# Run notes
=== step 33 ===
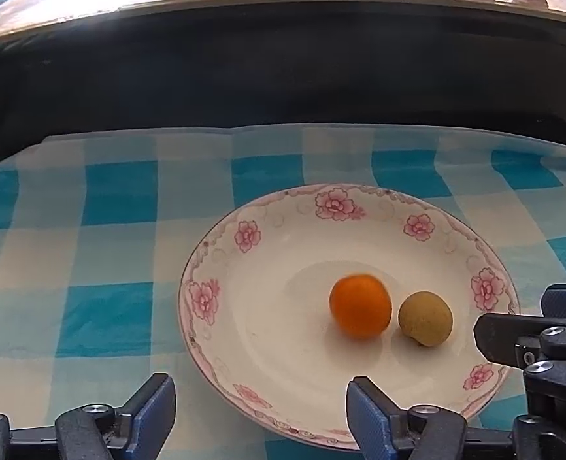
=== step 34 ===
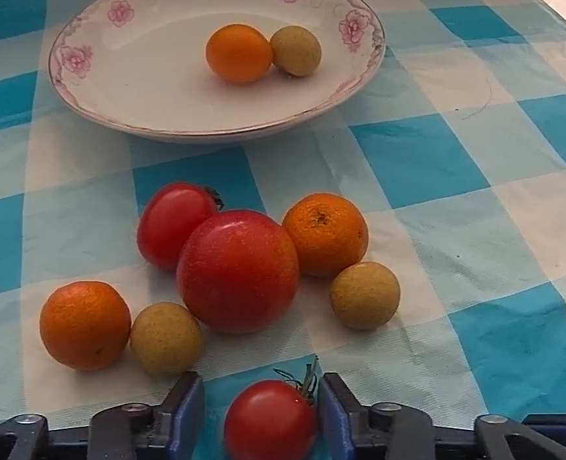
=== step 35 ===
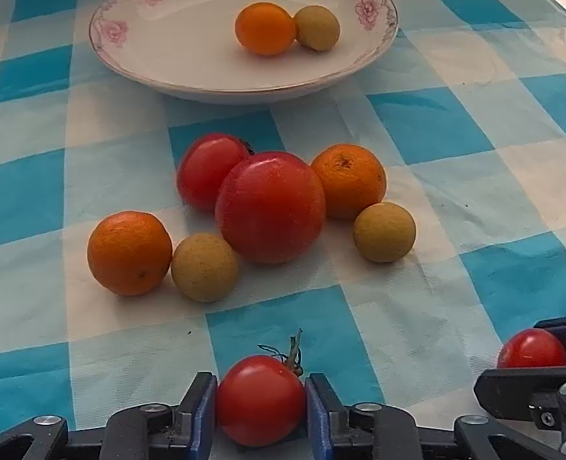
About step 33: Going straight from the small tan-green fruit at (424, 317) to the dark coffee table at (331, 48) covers 20cm.
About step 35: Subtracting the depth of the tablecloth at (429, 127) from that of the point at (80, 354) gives -8cm.
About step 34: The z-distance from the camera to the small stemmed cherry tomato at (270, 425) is 14cm.
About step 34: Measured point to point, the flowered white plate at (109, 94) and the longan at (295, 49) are 10cm apart.
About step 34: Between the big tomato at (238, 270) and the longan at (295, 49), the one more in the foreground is the big tomato.
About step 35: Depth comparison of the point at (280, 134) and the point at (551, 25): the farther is the point at (551, 25).
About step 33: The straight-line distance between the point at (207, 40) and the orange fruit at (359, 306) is 20cm.
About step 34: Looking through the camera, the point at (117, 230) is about 21cm away.
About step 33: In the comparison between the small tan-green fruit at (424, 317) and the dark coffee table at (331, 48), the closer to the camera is the small tan-green fruit.
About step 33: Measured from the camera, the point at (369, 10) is 30cm away.
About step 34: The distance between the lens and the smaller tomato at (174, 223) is 18cm.
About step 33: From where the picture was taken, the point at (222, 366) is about 22cm away.
